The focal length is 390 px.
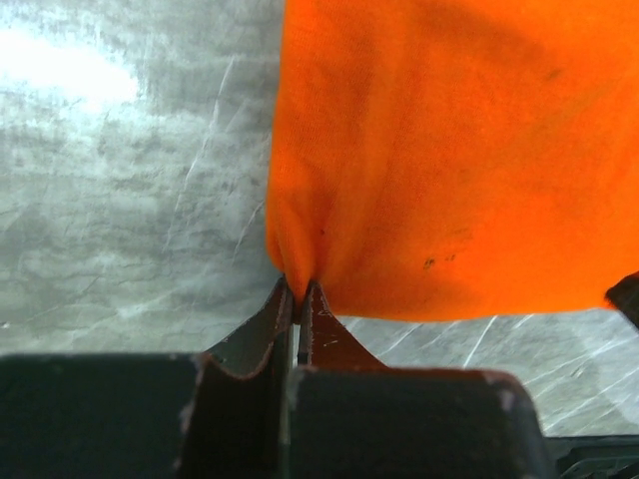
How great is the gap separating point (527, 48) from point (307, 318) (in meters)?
0.102

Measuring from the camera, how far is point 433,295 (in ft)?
0.526

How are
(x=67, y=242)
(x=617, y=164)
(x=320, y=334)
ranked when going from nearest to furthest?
(x=320, y=334) < (x=67, y=242) < (x=617, y=164)

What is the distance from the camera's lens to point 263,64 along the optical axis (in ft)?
0.350

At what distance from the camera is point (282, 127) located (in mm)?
116

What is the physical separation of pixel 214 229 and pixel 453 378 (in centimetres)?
11.1

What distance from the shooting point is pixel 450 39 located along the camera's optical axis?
10.9 centimetres

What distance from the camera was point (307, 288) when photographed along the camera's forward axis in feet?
0.442

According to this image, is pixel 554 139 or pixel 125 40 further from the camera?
pixel 554 139

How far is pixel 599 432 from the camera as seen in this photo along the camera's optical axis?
30.6 centimetres

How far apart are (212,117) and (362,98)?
0.044m

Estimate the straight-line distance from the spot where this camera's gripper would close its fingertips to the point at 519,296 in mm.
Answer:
100

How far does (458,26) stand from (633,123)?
7.9cm

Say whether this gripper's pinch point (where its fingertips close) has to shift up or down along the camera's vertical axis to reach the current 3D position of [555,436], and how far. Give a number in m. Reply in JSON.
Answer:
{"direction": "down", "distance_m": 0.130}

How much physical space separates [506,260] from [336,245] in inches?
2.91

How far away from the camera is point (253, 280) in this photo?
14.8 cm

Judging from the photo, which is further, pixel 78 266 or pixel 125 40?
pixel 78 266

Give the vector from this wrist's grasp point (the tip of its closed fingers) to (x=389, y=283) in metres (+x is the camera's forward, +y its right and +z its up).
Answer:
(0.003, 0.034, 0.001)

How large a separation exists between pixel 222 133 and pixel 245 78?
0.056 ft

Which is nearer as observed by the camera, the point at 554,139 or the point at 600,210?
the point at 554,139

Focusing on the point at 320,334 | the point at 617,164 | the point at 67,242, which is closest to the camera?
the point at 320,334

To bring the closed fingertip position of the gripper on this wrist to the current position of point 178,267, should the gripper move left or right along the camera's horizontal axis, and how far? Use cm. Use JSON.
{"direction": "left", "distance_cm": 4.3}

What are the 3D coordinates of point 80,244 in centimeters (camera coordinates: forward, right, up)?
(12.5, -7.7, -0.1)

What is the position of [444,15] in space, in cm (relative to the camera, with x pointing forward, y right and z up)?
(10.6, 3.5, 6.2)

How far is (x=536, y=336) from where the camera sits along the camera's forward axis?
210mm

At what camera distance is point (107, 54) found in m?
0.098

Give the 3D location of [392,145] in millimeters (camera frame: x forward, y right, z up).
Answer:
(123, 24, 31)
